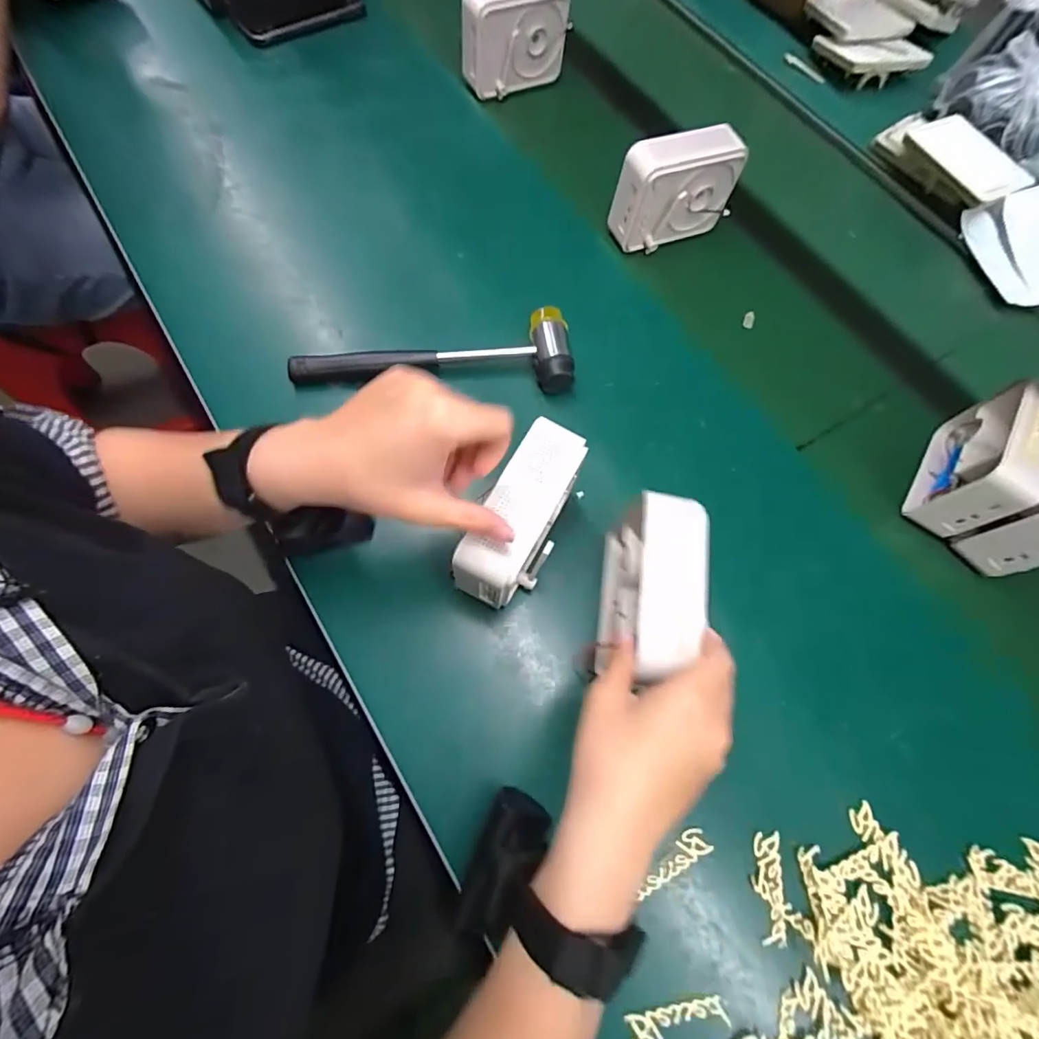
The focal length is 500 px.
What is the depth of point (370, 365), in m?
0.454
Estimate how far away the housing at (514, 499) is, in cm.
36.6
